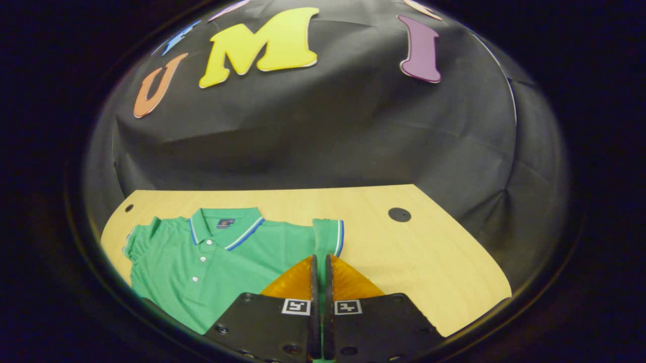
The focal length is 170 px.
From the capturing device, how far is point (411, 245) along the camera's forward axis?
0.798 ft

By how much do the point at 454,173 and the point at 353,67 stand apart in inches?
17.92

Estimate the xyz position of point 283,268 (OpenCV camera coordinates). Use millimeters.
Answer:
(-58, 134, 197)

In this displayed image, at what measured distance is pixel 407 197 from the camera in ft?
1.294

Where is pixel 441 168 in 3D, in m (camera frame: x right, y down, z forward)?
(0.371, -0.063, 0.407)

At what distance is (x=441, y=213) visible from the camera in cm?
32.4

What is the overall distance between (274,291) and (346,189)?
376 millimetres

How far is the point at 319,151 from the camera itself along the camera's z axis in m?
0.408

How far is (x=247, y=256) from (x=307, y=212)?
0.544ft

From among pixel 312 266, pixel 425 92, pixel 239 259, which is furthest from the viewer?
pixel 425 92

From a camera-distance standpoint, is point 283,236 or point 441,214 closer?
point 283,236

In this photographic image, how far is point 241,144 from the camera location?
0.374 m

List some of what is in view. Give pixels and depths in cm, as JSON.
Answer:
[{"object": "table", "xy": [429, 262], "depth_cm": 20.1}, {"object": "striped collar", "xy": [224, 227], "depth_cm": 26.0}]

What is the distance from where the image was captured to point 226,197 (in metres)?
0.384

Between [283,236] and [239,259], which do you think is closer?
[239,259]

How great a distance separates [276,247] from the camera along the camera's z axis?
234 mm

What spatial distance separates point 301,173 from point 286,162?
0.055 meters

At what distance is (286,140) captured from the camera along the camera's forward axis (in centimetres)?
38.3
